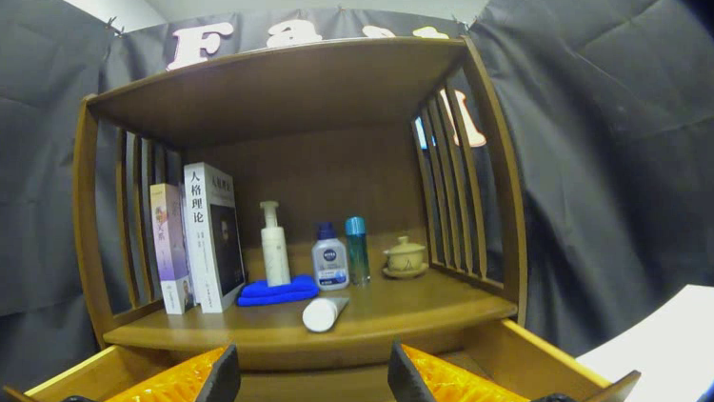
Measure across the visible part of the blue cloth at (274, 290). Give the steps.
True span ~ 13.4 cm
Edge pixels: (238, 295), (317, 285)
Span in the image = sqrt((317 - 238)**2 + (295 - 285)**2) = 80 px
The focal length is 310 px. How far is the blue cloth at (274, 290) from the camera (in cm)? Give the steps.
Distance from the camera = focal length * true span / span in the image = 310 * 13.4 / 80 = 51.9 cm
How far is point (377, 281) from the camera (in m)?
0.58
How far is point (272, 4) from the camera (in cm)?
162.5
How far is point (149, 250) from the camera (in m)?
0.49
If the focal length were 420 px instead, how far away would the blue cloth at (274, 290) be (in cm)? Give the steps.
Distance from the camera = focal length * true span / span in the image = 420 * 13.4 / 80 = 70.3 cm
